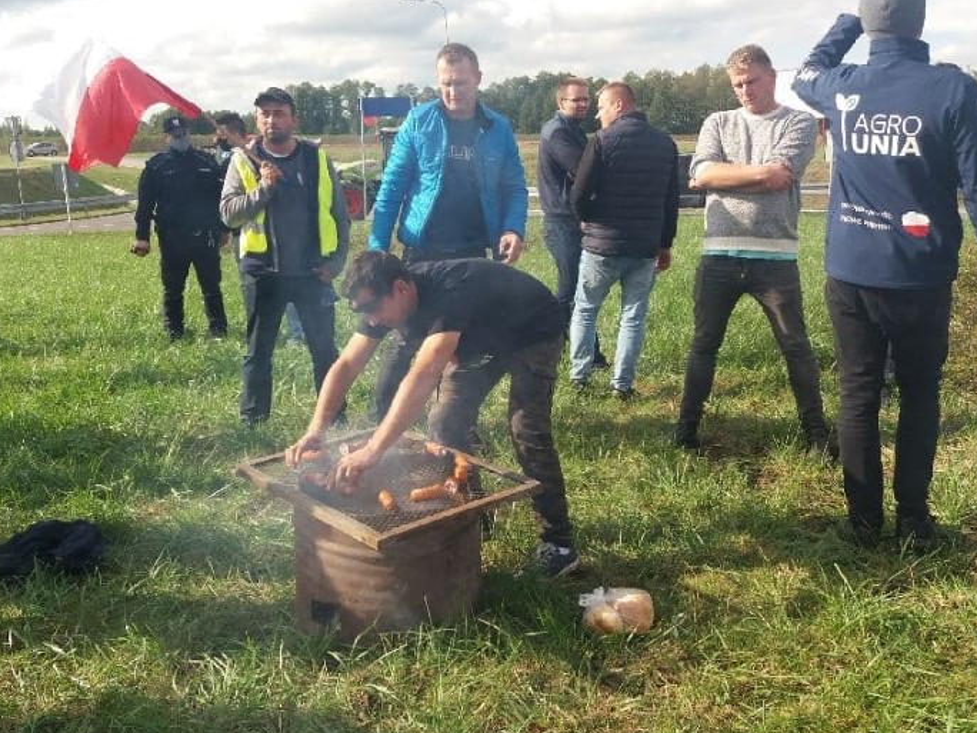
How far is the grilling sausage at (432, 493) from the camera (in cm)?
327.3
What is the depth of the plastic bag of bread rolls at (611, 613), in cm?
331.4
